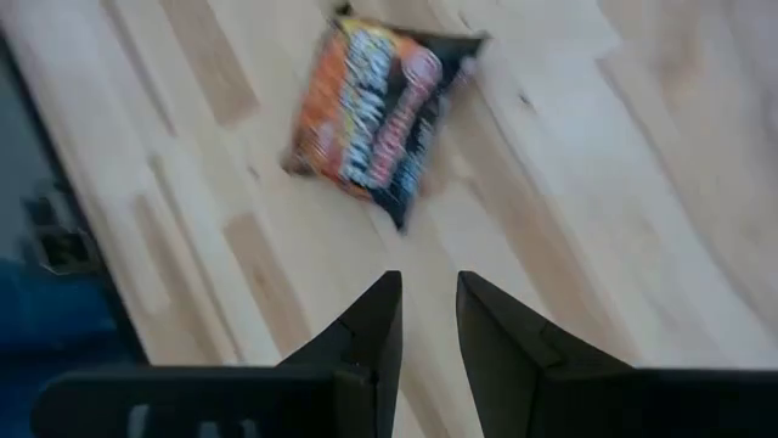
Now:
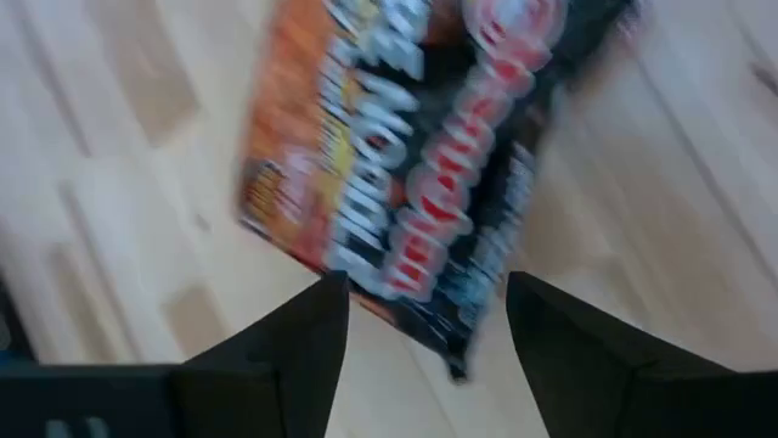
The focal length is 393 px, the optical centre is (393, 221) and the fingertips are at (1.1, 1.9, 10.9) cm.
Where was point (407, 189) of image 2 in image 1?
[378, 137]
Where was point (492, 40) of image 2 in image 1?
[413, 78]
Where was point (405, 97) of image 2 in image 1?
[378, 100]
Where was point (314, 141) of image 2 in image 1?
[334, 118]
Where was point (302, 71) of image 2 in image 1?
[331, 87]
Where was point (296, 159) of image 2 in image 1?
[325, 127]
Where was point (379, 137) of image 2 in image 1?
[366, 117]
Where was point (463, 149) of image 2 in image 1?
[402, 120]
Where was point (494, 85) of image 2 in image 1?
[414, 96]
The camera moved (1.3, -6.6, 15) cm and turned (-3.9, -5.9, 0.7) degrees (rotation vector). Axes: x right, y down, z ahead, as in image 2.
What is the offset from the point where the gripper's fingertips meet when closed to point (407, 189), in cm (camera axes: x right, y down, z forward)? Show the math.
Same point in image 1: (378, 137)
Lens distortion: small
Without the rotation = (378, 137) rotated by (3.9, 5.9, -0.7) degrees = (417, 108)
Disparity in y = 108 - 189 = -81 px
Pixels from centre = 108 - 221 = -113 px
Depth = (focal length * move down - pixels from centre * move ahead) / disparity = (393 * (-6.6) - (-113) * 15) / (-81) = (-2593.8 - (-1695)) / (-81) = -898.8 / (-81) = 11.1 cm
Right of the camera = (x - centre x) * depth / focal length = (407 - 393) * 11.1 / 393 = 0.4 cm
Down from the camera = (y - centre y) * depth / focal length = (189 - 221) * 11.1 / 393 = -0.9 cm
Offset = (right, down, depth) - fingertips = (0.4, -0.9, 11.1) - (1.1, 1.9, 10.9) = (-0.7, -2.8, 0.2) cm
Between the fingers? no
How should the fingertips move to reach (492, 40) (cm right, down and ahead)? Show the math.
Same point in image 1: (413, 78)
Lens distortion: small
Without the rotation = (413, 78) rotated by (3.9, 5.9, -0.7) degrees = (453, 45)
Disparity in x = 453 - 492 = -39 px
Pixels from centre = 453 - 393 = 60 px
Depth = (focal length * move right - pixels from centre * move ahead) / disparity = (393 * 1.3 - 60 * 15) / (-39) = (510.9 - 900) / (-39) = -389.1 / (-39) = 10.0 cm
Right of the camera = (x - centre x) * depth / focal length = (492 - 393) * 10.0 / 393 = 2.5 cm
Down from the camera = (y - centre y) * depth / focal length = (40 - 221) * 10.0 / 393 = -4.6 cm
Offset = (right, down, depth) - fingertips = (2.5, -4.6, 10.0) - (1.1, 1.9, 10.9) = (1.4, -6.5, -0.9) cm
Between the fingers? no
